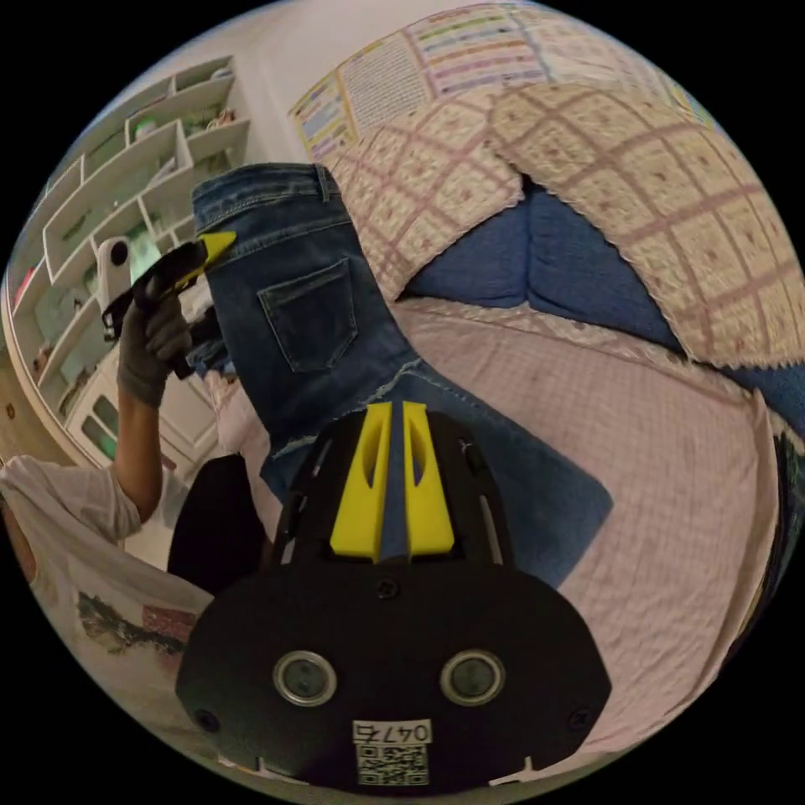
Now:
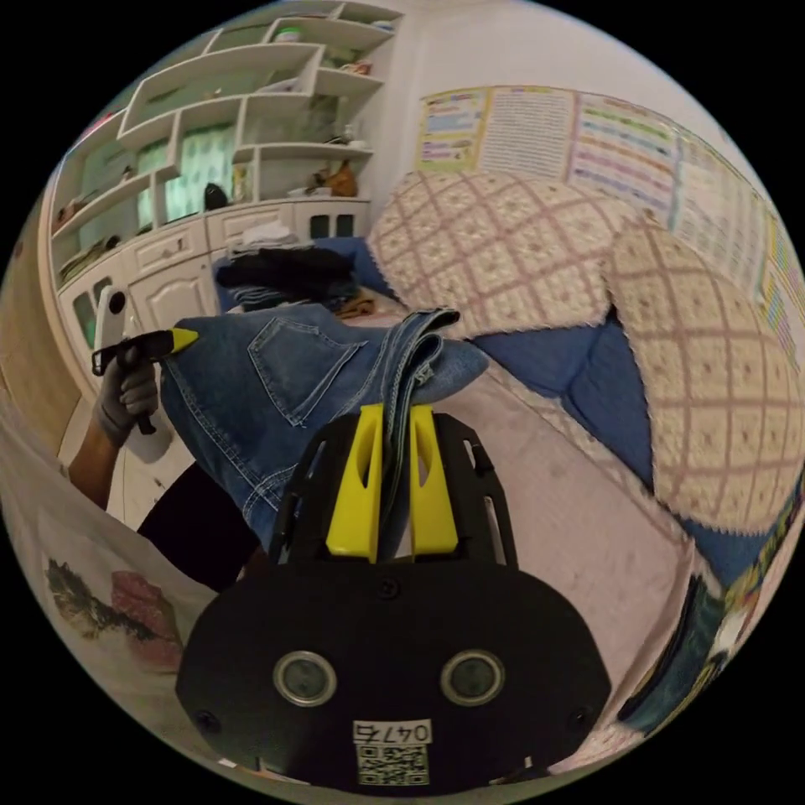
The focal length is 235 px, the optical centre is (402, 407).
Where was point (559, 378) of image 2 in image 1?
[510, 278]
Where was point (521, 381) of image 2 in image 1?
[473, 304]
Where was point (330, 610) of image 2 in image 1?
on the gripper
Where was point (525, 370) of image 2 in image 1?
[470, 293]
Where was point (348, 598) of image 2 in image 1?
on the gripper
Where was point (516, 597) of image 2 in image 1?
on the gripper
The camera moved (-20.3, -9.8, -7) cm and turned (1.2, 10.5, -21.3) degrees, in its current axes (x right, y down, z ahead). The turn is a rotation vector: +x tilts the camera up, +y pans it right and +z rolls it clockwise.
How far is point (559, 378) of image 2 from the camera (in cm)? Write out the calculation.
In image 1: (510, 278)
Lens distortion: too large to triangulate
Estimated depth ≈ 58.6 cm
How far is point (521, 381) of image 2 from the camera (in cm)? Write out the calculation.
In image 1: (473, 304)
Lens distortion: too large to triangulate
Estimated depth ≈ 62.4 cm
